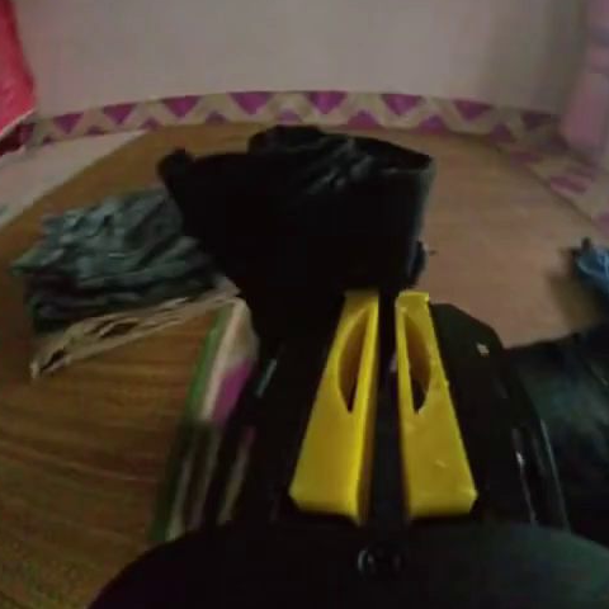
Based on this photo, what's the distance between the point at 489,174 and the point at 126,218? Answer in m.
1.24 metres
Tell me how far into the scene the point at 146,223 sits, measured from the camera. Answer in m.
0.65 metres
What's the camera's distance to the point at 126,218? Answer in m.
0.66 metres
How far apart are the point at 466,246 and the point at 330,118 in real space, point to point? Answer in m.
1.35 metres
